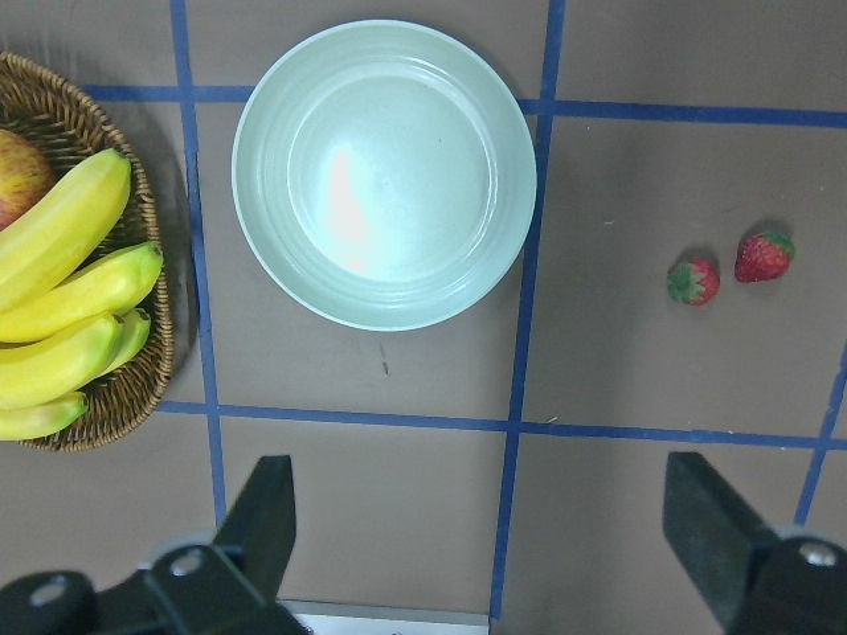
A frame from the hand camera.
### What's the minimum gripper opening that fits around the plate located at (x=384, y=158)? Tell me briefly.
Probably around 20 centimeters.

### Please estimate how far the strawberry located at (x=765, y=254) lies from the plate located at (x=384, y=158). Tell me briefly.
Roughly 26 centimeters.

